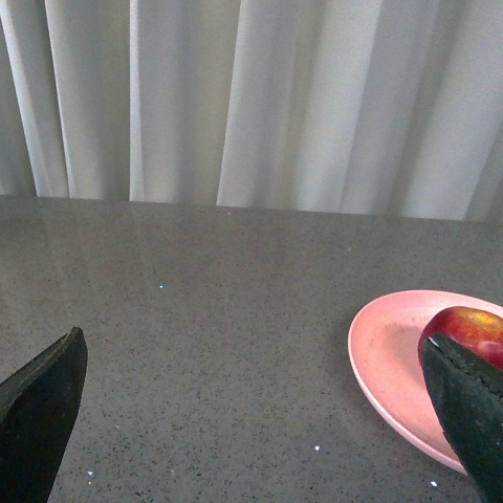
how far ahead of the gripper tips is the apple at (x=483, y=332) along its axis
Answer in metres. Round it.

Roughly 0.19 metres ahead of the tips.

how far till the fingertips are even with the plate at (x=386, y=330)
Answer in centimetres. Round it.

The plate at (x=386, y=330) is 28 centimetres ahead.

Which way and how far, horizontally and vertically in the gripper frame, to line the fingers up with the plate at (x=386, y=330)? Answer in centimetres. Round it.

It's 18 centimetres to the right and 23 centimetres down in the gripper's frame.

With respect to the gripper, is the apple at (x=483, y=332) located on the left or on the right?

Should be right.

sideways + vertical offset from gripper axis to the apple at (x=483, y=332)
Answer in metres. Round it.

To center the apple at (x=483, y=332) on the tool axis, the gripper moves 0.22 metres to the right and 0.16 metres down.

